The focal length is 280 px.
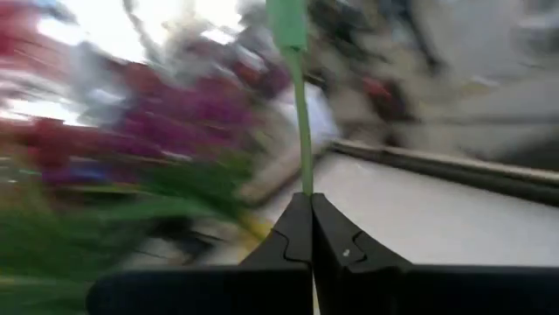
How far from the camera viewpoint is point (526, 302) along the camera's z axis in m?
0.034

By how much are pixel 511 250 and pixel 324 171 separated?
0.354m

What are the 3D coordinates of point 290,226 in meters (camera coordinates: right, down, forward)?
(0.002, 0.018, 0.075)

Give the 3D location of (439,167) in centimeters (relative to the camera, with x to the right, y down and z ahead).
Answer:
(21.1, 1.2, 37.2)

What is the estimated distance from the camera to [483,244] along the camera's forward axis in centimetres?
26.3

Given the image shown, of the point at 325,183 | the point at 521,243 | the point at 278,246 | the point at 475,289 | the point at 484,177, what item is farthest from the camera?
the point at 325,183

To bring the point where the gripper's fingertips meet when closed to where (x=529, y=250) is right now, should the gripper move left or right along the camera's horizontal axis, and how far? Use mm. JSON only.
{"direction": "right", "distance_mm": 200}

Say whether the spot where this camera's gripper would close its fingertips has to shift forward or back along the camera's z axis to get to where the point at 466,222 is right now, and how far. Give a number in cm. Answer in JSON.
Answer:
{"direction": "forward", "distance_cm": 18.3}

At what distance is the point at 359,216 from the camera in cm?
40.2

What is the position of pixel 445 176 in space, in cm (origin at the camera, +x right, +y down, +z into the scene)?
(21.3, 2.3, 36.2)

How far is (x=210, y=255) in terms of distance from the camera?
574 mm

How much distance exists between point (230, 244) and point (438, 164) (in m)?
0.406

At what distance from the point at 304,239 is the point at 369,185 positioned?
0.404m

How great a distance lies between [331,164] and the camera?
0.584 meters

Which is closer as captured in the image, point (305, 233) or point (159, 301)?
point (159, 301)

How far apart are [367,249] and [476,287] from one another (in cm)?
3.1

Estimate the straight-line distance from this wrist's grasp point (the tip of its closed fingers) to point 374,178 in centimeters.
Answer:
37.7

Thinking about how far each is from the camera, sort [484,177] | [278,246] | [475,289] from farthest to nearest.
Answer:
1. [484,177]
2. [278,246]
3. [475,289]

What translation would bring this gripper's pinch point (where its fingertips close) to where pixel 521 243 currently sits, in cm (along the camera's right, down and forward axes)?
(20.1, 5.6, 13.5)

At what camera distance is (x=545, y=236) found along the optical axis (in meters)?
0.237

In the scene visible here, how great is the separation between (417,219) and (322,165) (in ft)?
0.933

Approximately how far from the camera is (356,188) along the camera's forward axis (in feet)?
1.521

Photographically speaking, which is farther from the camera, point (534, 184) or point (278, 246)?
point (534, 184)

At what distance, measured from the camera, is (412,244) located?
12.17 inches

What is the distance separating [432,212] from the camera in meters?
0.331

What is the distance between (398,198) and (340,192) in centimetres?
11.1

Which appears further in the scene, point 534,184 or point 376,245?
point 534,184
